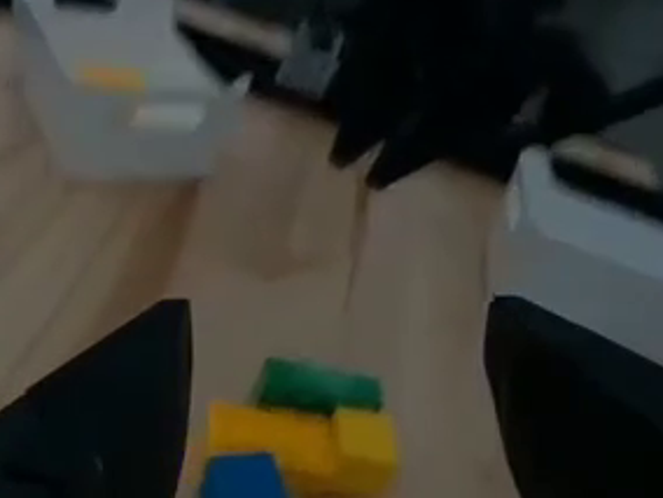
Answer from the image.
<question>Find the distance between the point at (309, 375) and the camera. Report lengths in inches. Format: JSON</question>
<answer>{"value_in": 15.9}</answer>
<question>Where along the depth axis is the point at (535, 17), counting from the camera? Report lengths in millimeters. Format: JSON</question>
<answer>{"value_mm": 383}</answer>
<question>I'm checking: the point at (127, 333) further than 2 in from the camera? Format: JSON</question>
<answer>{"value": true}</answer>
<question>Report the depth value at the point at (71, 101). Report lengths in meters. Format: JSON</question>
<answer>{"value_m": 0.483}</answer>
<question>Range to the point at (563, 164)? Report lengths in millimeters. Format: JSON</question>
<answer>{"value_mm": 783}</answer>
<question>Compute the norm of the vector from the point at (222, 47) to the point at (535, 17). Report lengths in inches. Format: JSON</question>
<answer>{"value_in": 17.1}</answer>
